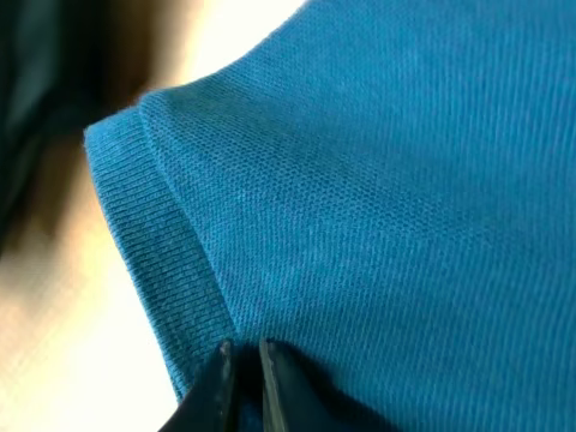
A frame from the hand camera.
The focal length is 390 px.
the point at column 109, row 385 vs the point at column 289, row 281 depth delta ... 1.6in.
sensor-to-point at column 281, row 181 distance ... 3.2in.
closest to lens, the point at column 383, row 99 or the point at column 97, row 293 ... The point at column 383, row 99.
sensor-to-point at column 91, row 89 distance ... 4.6in.
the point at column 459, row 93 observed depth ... 2.9in.
